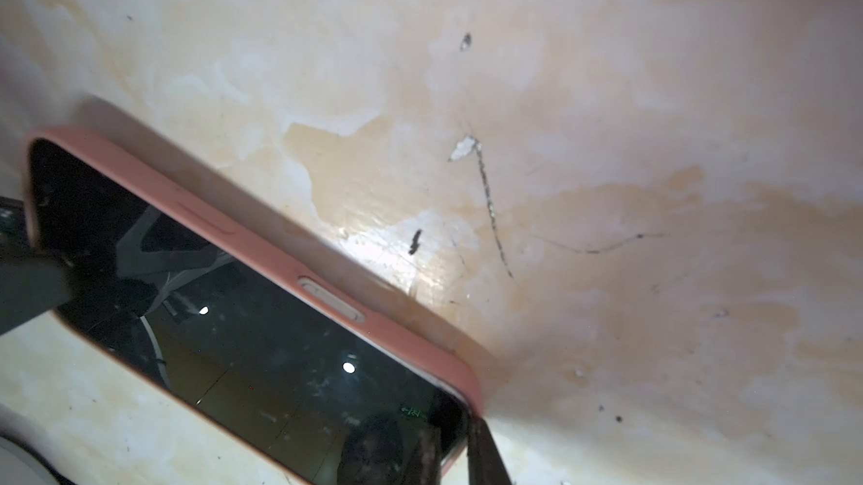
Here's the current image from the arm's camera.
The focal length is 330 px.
Query: Give the straight-line distance between the pink phone case at (84, 143) and the tool tip. Report lengths in centimeters.
Result: 12.7
